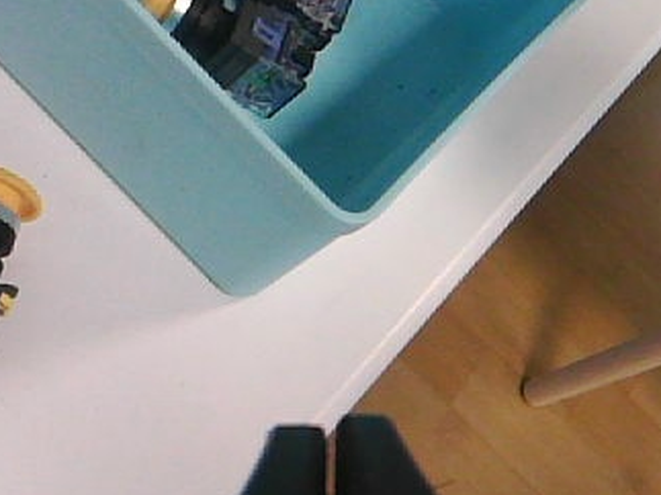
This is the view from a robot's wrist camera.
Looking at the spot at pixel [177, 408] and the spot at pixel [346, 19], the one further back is the spot at pixel [346, 19].
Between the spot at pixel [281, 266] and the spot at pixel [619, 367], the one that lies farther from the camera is the spot at pixel [619, 367].
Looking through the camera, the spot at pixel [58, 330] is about 14.7 inches away.
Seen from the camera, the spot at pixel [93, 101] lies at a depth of 14.9 inches.
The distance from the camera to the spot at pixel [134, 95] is 14.0 inches.
